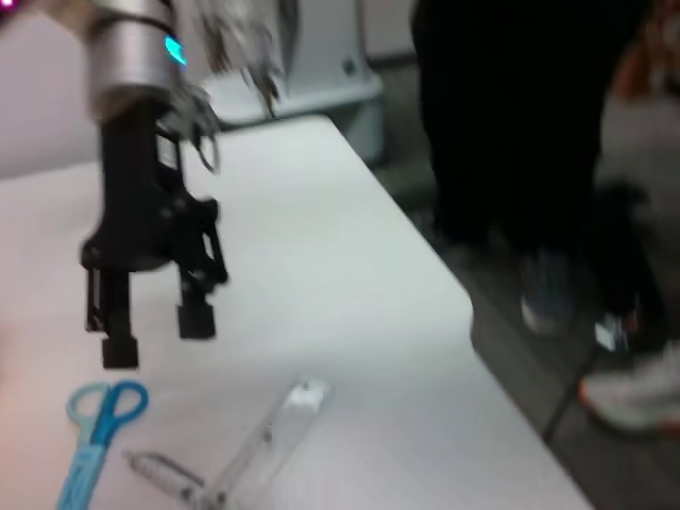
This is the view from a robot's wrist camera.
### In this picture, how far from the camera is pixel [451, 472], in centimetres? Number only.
38.1

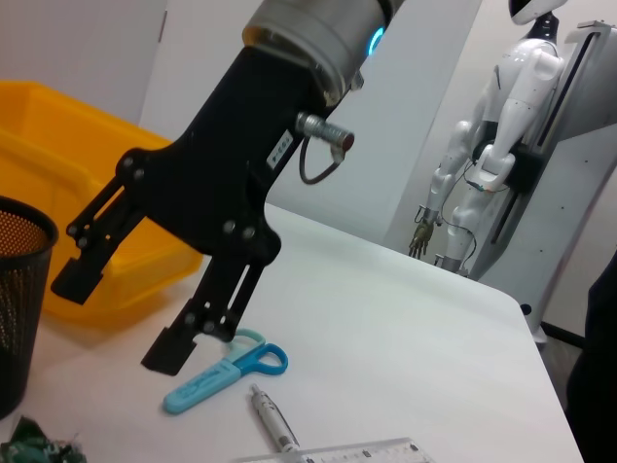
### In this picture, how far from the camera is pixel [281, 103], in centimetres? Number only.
27.7

